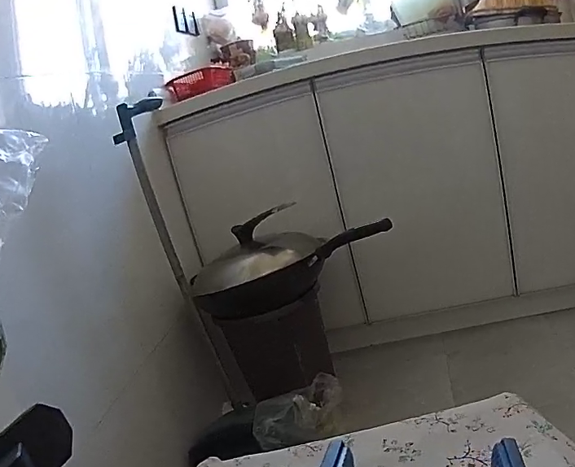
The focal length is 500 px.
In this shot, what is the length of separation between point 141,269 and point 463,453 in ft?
2.548

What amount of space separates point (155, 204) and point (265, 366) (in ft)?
1.412

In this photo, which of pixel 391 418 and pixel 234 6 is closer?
pixel 391 418

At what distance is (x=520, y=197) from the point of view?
44.65 inches

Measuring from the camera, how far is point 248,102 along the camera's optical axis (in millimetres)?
1206

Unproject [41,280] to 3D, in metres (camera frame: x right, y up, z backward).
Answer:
(-0.401, -0.053, -0.741)

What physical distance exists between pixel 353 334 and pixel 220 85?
773 mm

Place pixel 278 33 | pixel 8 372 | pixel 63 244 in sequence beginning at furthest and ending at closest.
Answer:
pixel 278 33 > pixel 63 244 > pixel 8 372

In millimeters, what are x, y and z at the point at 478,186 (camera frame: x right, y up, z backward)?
(451, 123, -1149)

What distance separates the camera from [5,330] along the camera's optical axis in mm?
630

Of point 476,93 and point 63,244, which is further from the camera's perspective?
point 476,93

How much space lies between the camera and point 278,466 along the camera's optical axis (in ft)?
1.878

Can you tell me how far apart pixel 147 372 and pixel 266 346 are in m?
0.265

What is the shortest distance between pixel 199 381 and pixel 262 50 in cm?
114.4

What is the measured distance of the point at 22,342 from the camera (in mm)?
659

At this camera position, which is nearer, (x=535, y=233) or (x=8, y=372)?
(x=8, y=372)

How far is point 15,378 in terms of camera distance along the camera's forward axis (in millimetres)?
623

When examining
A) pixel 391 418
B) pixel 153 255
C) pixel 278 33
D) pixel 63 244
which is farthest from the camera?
pixel 278 33

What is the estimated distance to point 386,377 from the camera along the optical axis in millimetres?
1190

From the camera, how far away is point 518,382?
3.241ft

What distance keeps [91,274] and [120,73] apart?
50.0 cm

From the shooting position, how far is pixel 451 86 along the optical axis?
1.101m

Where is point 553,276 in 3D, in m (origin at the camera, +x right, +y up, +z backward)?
(0.685, -0.096, -1.171)
